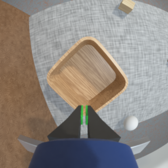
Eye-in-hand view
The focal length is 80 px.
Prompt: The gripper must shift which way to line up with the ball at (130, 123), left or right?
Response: Right

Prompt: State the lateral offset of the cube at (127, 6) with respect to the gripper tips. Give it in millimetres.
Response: 130 millimetres to the right

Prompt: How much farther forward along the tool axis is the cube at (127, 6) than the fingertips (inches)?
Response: 5.4 inches

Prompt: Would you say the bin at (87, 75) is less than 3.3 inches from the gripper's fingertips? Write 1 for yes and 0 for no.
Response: 0

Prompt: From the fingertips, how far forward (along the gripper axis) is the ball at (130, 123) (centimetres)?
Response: 11.6 centimetres

